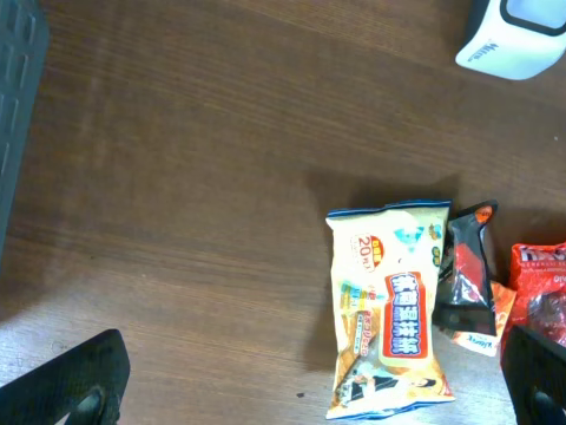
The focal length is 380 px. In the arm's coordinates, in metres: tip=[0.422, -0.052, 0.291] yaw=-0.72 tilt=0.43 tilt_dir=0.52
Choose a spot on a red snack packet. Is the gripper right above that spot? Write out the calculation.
Red snack packet: pixel (551, 267)
Going straight down, the gripper lands at: (274, 231)
Error right in the image: about 0.288 m
Error up in the image: about -0.035 m
Image right, in the arm's axes = (cos(yaw), sin(yaw)) = (cos(-0.72), sin(-0.72)) = (0.752, -0.659)
Image up, in the arm's axes = (-sin(yaw), cos(yaw)) = (0.659, 0.752)
Move = error right * image right + error up * image up = 0.288 * (0.752, -0.659) + (-0.035) * (0.659, 0.752) = (0.194, -0.216) m
Goal = tip + move = (0.422, -0.052) + (0.194, -0.216) = (0.616, -0.268) m
Length of the move = sqrt(0.194^2 + (-0.216)^2) = 0.290 m
Lined up (within 0.02 m)? 0.290 >= 0.02, so no
